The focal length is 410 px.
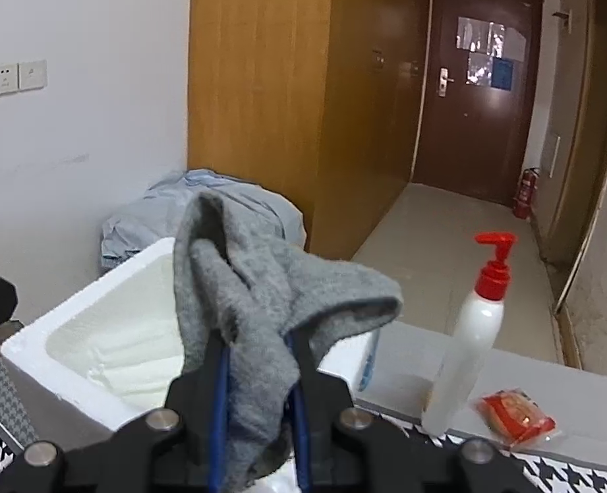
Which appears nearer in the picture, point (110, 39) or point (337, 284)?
point (337, 284)

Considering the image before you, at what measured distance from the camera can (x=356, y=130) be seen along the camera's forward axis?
1750mm

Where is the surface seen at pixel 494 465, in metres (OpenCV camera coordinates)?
(0.038, 0.042, 0.063)

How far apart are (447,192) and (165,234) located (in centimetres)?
306.4

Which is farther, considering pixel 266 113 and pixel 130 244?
pixel 266 113

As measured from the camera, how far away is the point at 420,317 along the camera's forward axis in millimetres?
1847

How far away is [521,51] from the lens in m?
2.893

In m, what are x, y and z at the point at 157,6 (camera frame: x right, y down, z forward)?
(-0.504, -0.866, 1.198)

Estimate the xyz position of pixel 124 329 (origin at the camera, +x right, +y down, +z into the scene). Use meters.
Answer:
(-0.122, 0.058, 0.255)

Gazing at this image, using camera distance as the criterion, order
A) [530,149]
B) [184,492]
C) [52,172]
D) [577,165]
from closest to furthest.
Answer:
[184,492]
[52,172]
[577,165]
[530,149]

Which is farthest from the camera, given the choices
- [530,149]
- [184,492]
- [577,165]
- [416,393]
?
[530,149]

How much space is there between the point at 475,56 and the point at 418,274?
2.231 metres

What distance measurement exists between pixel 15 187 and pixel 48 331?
1013 millimetres

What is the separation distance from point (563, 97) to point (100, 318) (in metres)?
3.346

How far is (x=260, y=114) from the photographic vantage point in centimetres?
142.5

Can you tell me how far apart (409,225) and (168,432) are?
2874 mm

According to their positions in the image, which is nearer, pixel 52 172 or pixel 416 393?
pixel 416 393

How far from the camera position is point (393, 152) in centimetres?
268.9

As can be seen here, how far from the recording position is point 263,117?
4.682 feet

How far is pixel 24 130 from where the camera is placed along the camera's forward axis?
902 millimetres

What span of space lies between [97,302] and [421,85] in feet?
12.127

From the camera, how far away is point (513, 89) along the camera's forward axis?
10.075ft

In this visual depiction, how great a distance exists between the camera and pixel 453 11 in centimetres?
300.6
